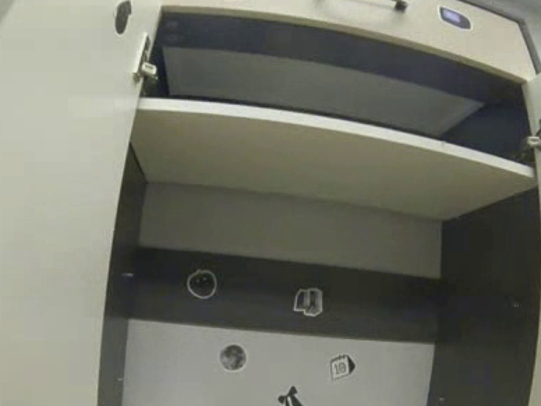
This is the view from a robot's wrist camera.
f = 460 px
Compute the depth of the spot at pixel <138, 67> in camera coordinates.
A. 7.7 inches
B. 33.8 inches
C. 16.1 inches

C

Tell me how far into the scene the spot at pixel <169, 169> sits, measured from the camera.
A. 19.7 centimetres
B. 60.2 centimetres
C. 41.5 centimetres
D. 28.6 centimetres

B

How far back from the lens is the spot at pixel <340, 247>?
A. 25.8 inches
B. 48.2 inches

A

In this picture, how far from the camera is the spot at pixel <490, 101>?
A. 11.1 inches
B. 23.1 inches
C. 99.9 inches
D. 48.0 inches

B

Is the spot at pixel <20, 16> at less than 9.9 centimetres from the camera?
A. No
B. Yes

A

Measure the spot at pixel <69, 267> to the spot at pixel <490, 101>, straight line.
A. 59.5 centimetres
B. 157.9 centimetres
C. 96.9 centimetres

A

